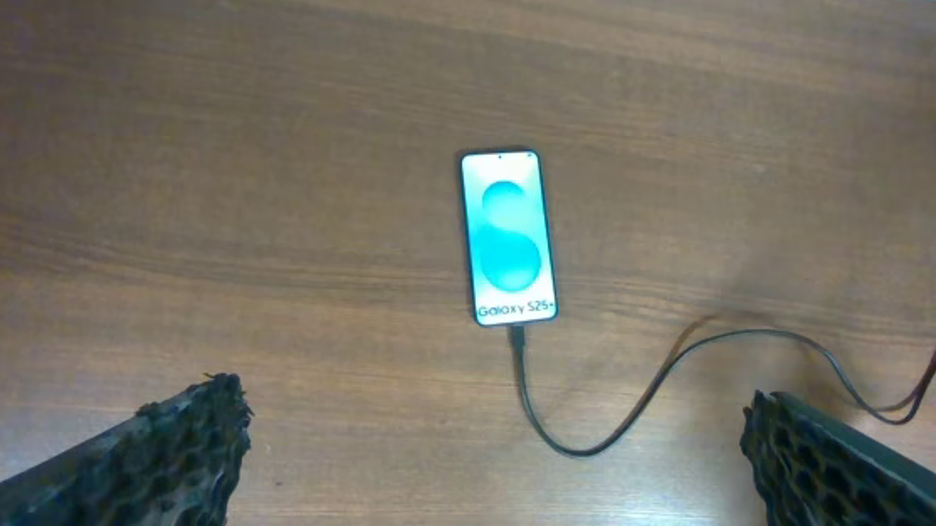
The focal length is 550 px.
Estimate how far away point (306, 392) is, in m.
0.45
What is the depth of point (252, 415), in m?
0.44
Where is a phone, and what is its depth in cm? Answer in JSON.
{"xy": [511, 264], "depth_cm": 49.6}
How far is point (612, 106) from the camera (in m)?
0.55
